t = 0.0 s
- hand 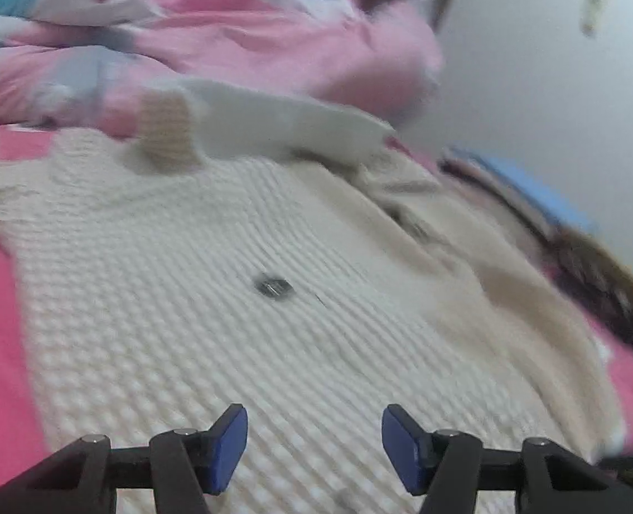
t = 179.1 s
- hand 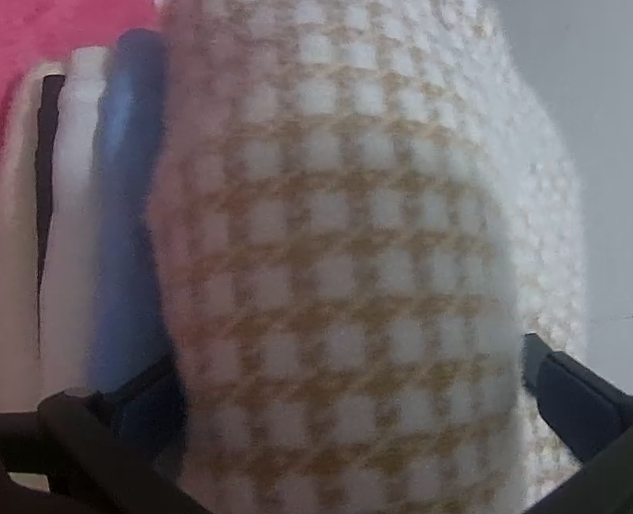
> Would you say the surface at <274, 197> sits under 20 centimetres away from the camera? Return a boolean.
true
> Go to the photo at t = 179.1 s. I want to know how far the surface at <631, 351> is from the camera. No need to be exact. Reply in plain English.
The depth is 89 centimetres.
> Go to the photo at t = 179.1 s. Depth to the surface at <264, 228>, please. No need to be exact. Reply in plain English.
The surface at <264, 228> sits about 11 centimetres away.
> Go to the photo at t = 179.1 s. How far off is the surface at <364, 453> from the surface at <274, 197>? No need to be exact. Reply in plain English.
I'd say 5 centimetres.
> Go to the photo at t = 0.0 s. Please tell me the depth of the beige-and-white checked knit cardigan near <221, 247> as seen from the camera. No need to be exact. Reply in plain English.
It's about 33 centimetres away.
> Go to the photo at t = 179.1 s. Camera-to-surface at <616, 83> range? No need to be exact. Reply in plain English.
Approximately 97 centimetres.
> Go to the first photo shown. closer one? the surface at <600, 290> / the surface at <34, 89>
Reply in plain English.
That's the surface at <34, 89>.
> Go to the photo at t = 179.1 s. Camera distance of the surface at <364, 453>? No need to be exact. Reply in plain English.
The camera is 11 centimetres from the surface at <364, 453>.
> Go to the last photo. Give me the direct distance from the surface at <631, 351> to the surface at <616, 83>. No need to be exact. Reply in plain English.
About 50 centimetres.
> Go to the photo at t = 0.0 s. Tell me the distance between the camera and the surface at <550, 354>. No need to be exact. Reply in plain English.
Around 33 centimetres.
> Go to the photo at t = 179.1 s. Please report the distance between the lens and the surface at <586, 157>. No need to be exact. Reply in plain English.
The depth is 99 centimetres.
